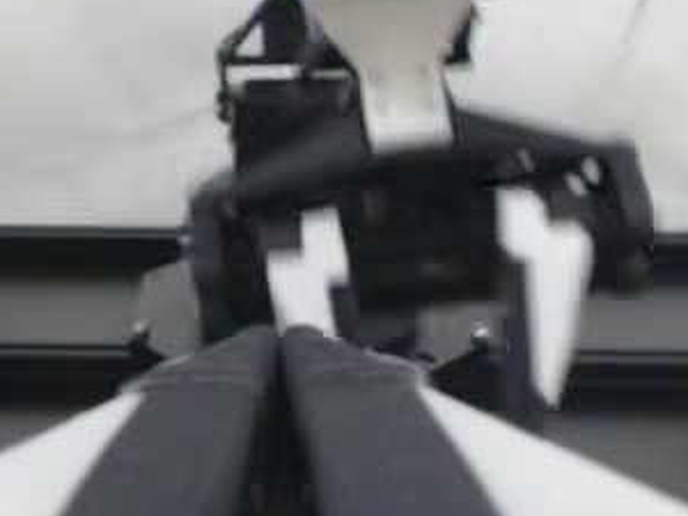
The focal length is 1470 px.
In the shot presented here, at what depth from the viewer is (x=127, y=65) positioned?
2.897ft

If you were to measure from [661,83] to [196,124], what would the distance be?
28.6 cm

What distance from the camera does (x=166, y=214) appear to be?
0.933 metres

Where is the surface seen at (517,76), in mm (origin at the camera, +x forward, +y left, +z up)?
(897, -105, 110)

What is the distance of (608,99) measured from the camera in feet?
2.962

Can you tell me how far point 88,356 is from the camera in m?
0.726

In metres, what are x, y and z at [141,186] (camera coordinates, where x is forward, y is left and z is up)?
(0.921, 0.128, 0.045)

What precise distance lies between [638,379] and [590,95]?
0.224 metres

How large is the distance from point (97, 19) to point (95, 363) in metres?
0.241

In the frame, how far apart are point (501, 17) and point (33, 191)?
30.6 cm

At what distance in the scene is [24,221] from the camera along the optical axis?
0.910m

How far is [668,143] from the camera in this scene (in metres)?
0.914

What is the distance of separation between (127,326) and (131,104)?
18.7 cm

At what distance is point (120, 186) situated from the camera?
36.17 inches

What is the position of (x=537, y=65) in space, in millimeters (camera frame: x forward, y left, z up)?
(894, -117, 117)

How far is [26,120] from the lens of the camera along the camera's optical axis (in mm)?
888

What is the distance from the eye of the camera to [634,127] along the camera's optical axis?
2.985 ft
